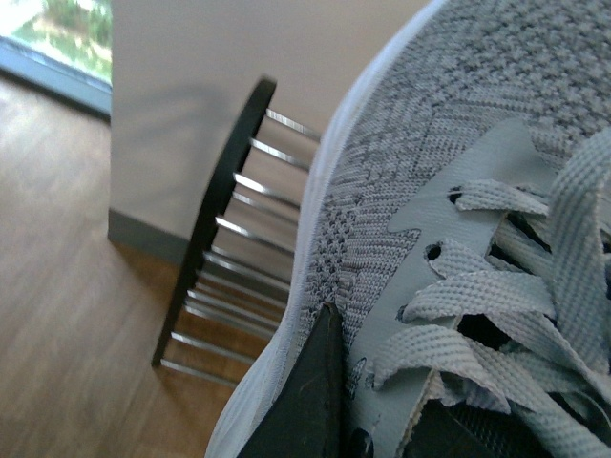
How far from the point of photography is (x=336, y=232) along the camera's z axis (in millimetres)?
104

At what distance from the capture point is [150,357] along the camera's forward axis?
27.12 inches

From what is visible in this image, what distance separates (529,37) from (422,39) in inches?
1.08

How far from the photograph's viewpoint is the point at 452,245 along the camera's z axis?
0.253 feet

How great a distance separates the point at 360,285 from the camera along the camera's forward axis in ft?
0.29

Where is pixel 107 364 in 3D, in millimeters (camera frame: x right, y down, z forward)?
(-342, 226, 654)

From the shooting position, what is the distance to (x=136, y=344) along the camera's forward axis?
69.2cm

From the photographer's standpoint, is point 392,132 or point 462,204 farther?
point 392,132

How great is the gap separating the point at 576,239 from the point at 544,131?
0.096 ft

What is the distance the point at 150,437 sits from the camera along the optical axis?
2.026ft

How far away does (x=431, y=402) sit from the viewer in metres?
0.06

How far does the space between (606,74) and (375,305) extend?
0.07m

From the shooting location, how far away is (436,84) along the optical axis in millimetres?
100

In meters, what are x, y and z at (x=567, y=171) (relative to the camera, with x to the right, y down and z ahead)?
(0.047, -0.011, 0.067)

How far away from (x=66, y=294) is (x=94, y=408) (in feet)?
0.70

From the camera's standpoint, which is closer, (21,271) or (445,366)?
(445,366)

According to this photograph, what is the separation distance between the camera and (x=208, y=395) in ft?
2.27

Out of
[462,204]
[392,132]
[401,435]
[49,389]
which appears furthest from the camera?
[49,389]

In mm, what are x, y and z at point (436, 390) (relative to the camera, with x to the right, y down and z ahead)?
(22, 26, 63)

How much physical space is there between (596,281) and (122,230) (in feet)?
2.75

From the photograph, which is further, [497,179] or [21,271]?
[21,271]

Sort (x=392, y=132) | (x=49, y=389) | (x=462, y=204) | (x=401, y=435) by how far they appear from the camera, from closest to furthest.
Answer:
(x=401, y=435) < (x=462, y=204) < (x=392, y=132) < (x=49, y=389)

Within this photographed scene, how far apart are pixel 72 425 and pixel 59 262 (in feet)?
0.97
